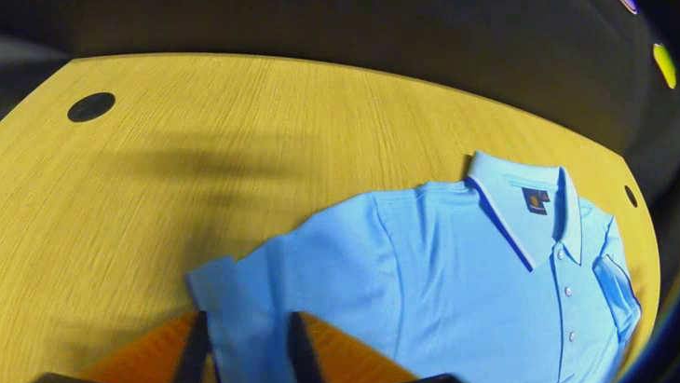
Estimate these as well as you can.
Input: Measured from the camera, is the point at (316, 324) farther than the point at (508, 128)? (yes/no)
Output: no
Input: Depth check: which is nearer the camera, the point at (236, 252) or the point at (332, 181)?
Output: It looks like the point at (236, 252) is nearer.
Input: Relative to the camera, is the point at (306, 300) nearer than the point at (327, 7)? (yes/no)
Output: yes
